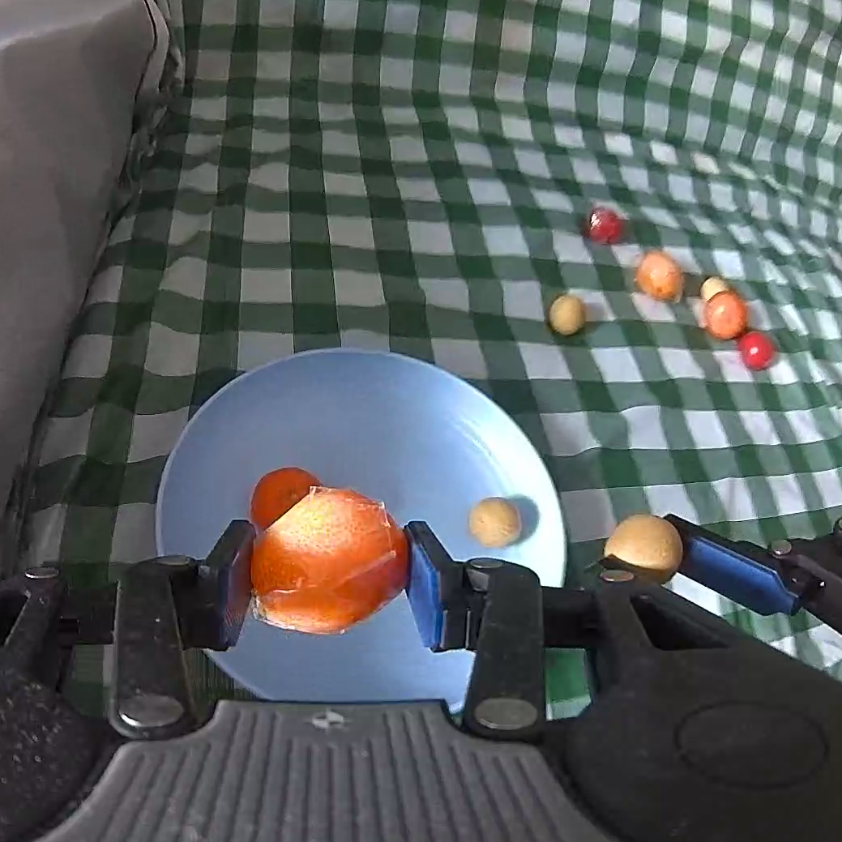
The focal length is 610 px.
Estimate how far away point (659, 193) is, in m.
0.529
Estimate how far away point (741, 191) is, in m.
0.549
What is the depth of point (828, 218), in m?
0.556
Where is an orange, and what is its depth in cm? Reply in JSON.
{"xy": [329, 563], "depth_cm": 12.1}
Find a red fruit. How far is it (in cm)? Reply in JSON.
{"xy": [756, 348], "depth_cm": 39.9}
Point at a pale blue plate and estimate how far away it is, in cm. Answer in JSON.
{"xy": [391, 428], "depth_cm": 32.8}
